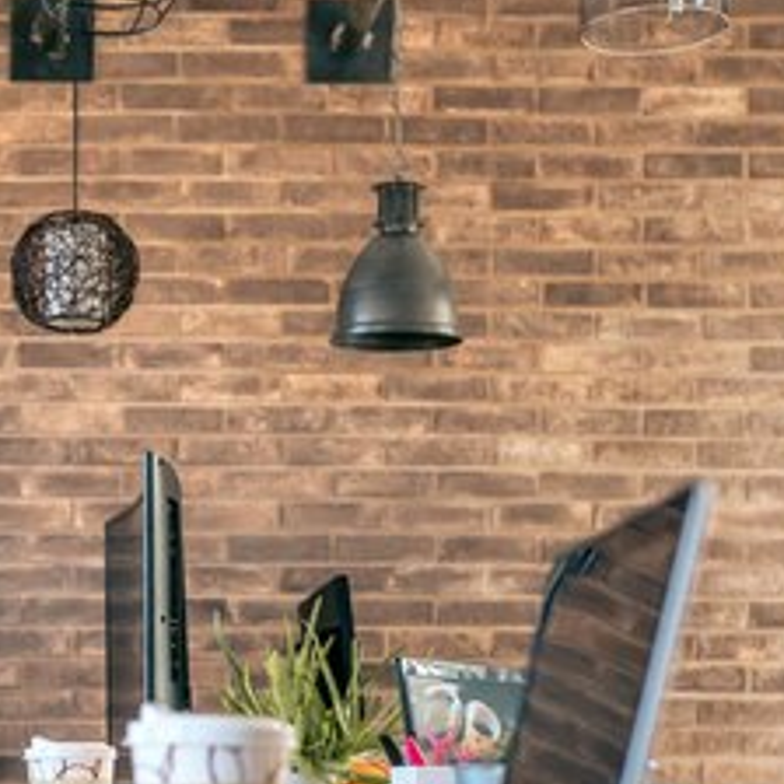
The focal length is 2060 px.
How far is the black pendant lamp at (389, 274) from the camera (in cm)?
390.2
